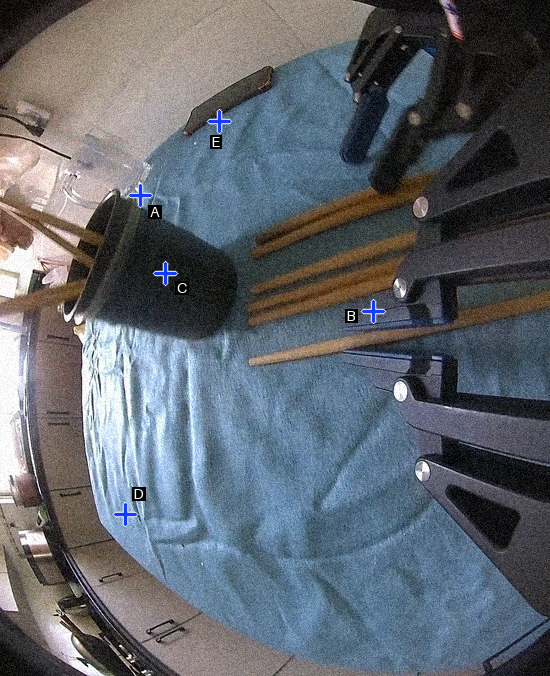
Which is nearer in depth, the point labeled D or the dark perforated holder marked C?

The dark perforated holder marked C

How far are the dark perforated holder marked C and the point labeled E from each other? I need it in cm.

Approx. 29.3 cm

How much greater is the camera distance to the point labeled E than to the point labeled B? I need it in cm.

Approx. 16.0 cm

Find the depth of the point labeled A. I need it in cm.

Approx. 33.8 cm

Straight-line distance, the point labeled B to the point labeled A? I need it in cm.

Approx. 43.1 cm

